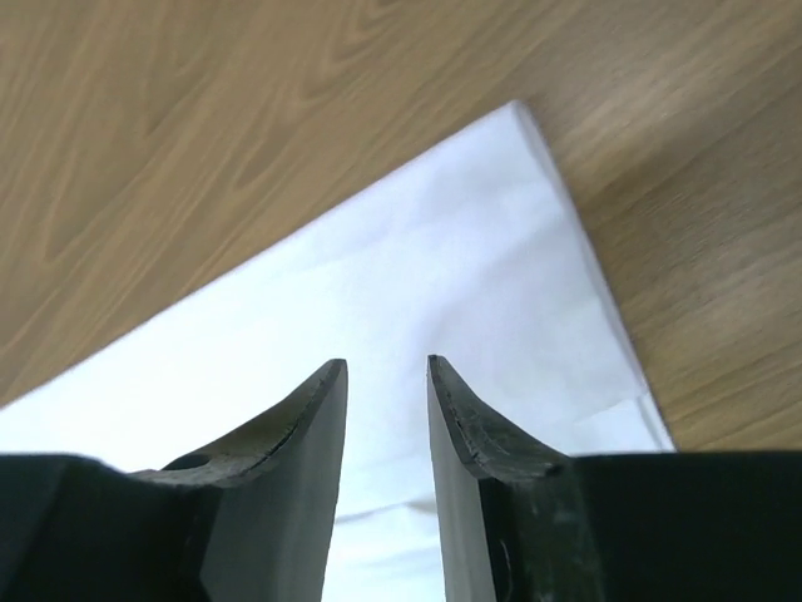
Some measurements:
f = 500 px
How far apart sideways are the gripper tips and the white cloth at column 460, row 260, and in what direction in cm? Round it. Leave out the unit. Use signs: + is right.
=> 3
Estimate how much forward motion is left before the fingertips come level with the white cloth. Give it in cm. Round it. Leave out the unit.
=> 7
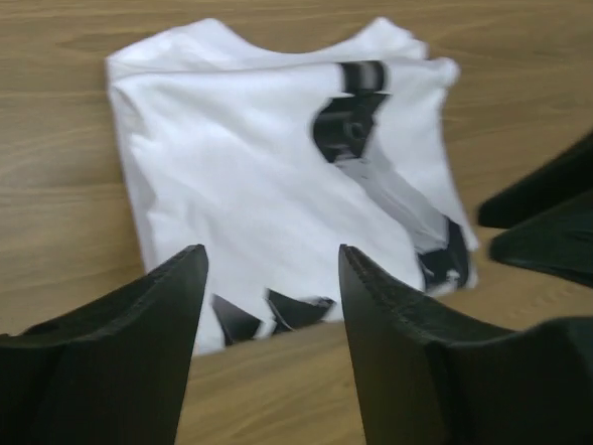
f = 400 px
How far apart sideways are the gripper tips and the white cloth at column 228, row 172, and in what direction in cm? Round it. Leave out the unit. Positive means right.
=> -3
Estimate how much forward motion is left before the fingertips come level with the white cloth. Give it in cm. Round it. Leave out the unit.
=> 10
